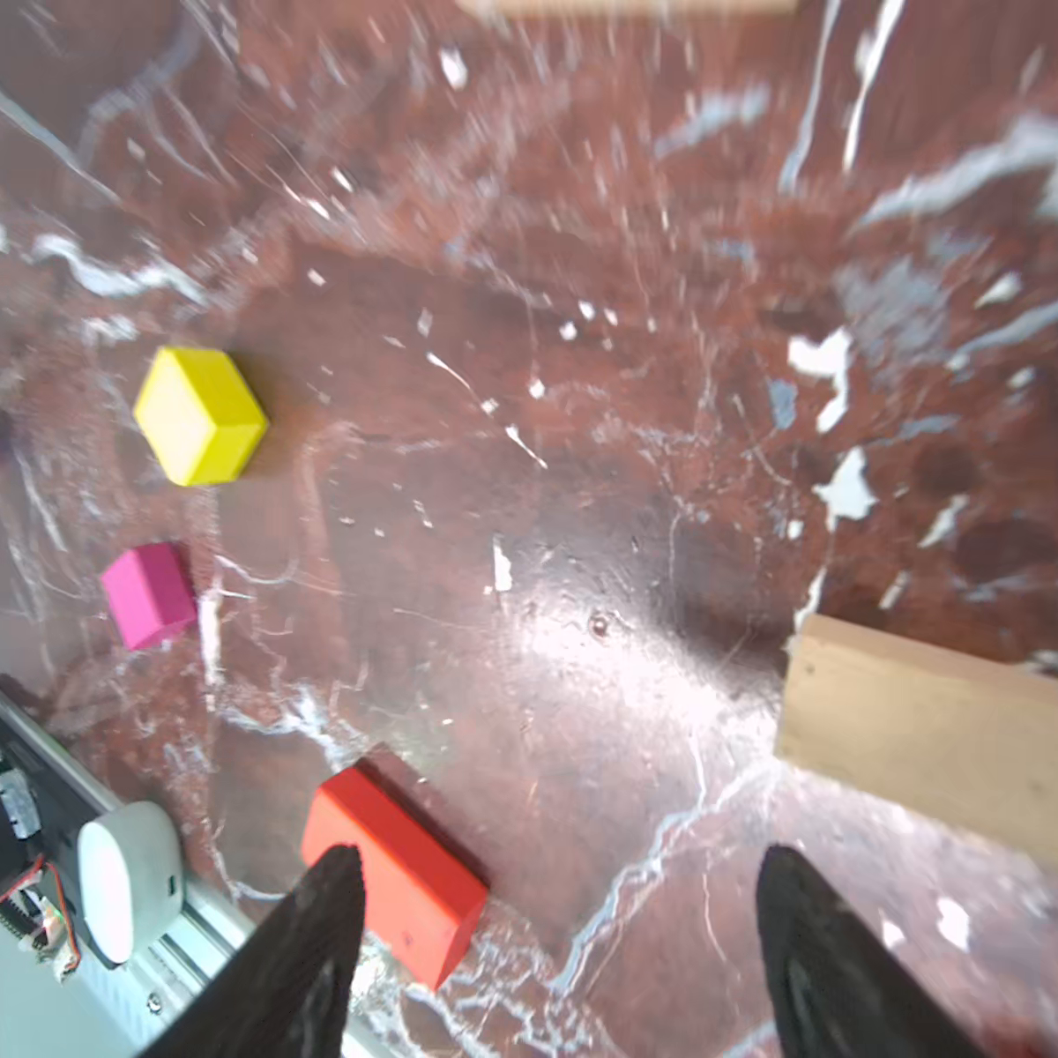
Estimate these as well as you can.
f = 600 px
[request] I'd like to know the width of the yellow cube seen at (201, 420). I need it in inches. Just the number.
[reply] 1.4
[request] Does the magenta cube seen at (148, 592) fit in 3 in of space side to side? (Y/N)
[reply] Y.
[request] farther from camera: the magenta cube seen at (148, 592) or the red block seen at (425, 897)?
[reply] magenta cube
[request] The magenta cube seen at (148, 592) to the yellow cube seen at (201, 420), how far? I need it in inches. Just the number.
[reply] 3.1
